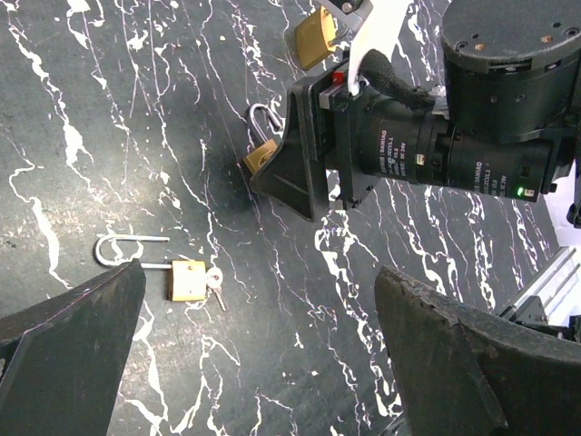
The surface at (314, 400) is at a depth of 35.4 centimeters.
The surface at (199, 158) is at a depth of 32.1 centimeters.
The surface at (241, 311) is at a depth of 32.3 centimeters.
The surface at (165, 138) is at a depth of 30.5 centimeters.
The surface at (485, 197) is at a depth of 59.9 centimeters.
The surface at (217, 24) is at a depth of 35.2 centimeters.
